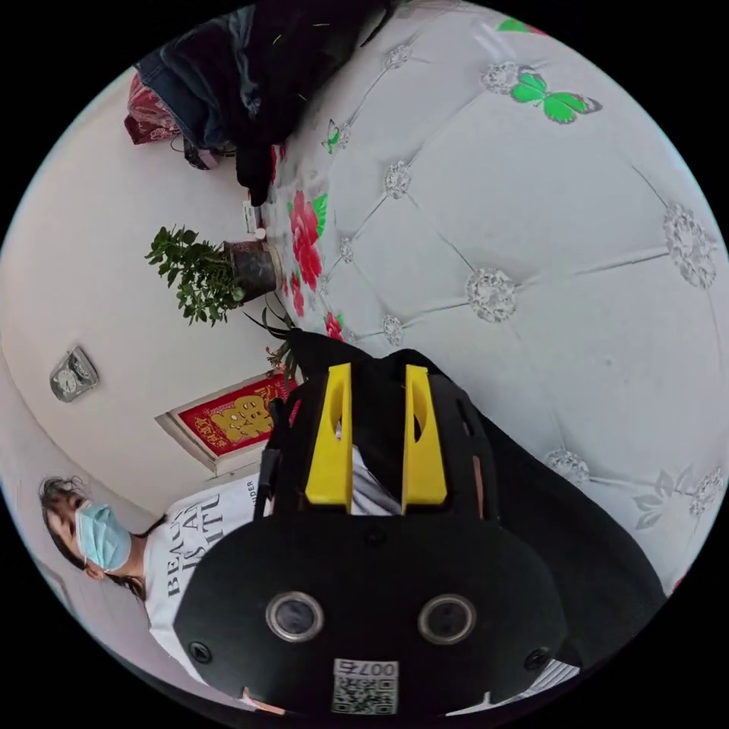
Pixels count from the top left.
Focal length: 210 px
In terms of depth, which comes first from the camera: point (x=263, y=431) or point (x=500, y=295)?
point (x=500, y=295)
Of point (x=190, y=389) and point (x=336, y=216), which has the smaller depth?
point (x=336, y=216)
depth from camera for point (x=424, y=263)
approx. 145 millimeters
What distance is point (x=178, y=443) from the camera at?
approx. 1111 millimeters
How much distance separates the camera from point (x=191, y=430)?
approx. 1243 millimeters
